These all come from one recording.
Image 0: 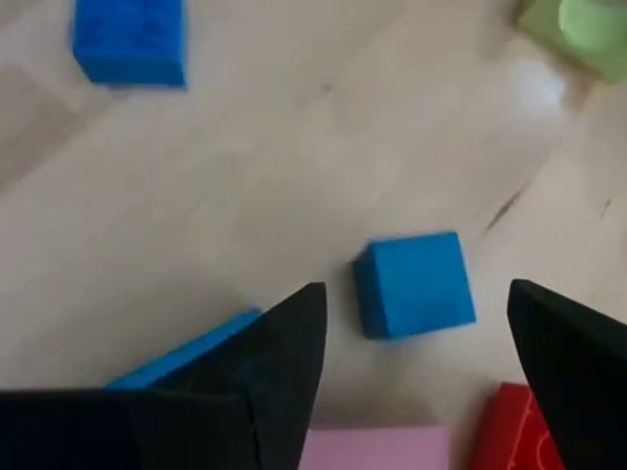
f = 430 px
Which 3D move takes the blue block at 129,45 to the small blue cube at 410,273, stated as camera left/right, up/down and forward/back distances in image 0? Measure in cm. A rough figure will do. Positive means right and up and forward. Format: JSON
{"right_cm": 9, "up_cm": -7, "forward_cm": -1}
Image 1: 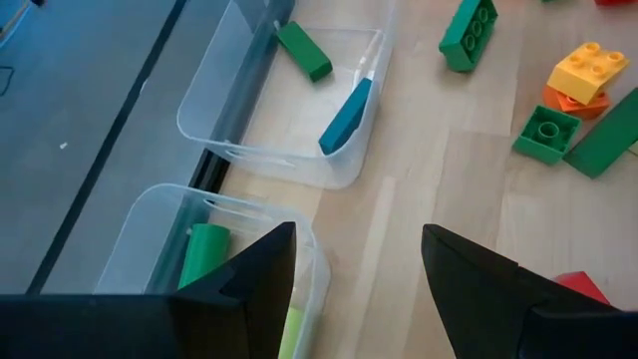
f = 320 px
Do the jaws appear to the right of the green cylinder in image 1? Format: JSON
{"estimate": true}
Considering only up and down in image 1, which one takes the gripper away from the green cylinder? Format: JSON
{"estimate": "up"}
